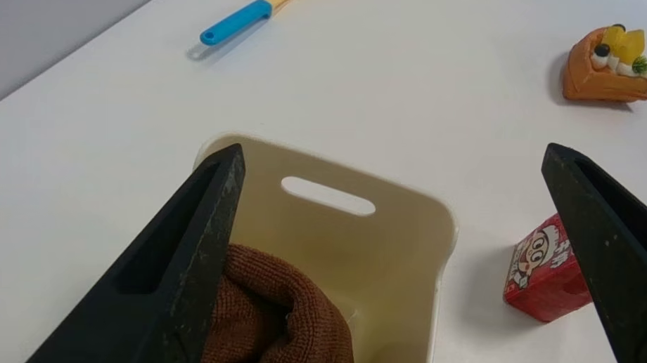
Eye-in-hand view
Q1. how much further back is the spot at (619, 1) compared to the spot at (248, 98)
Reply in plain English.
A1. The front-to-back separation from the spot at (248, 98) back to the spot at (619, 1) is 17.7 cm.

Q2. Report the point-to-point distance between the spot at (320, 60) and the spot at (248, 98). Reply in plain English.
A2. The spot at (248, 98) lies at a distance from the spot at (320, 60) of about 7.6 cm.

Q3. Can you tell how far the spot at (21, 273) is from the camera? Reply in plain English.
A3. The z-distance from the camera to the spot at (21, 273) is 25.9 cm.

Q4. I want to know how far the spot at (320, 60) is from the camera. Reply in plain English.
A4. Along the camera's viewing axis, the spot at (320, 60) is 38.6 cm out.

